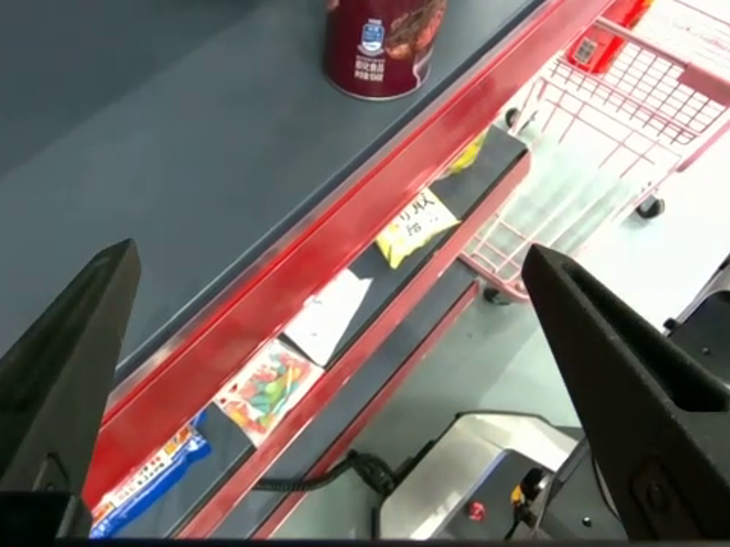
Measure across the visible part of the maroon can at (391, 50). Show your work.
Real span ≈ 5.8 cm
Edges: (326, 50), (431, 50)
Apparent span = 431 - 326 = 105 px
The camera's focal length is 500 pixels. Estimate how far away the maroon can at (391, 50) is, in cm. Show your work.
Depth = focal length × real span / apparent span = 500 × 5.8 / 105 = 27.6 cm
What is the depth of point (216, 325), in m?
0.233
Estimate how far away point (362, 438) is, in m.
1.103
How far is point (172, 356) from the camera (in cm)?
22.3
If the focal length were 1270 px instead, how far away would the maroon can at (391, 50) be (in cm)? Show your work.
Depth = focal length × real span / apparent span = 1270 × 5.8 / 105 = 70.2 cm
